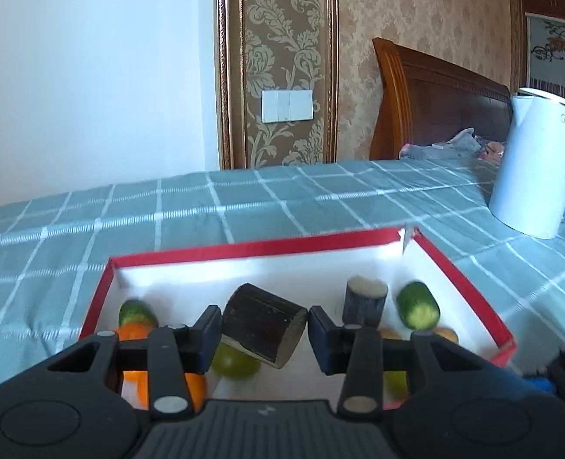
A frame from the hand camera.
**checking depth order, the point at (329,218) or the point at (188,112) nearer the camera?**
point at (329,218)

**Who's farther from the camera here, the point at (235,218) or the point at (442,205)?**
point at (442,205)

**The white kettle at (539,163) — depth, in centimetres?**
37.6

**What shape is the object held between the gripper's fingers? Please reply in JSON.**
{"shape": "cylinder"}

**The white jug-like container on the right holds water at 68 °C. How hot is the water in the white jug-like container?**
68 °C

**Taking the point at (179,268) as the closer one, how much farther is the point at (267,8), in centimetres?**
40.7

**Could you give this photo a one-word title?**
Grasp

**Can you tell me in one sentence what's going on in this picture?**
A black gripper holds a dark, shiny cylindrical object over a red-rimmed white box with colourful items inside, set on a blue-green checked cloth in a room with patterned wallpaper.

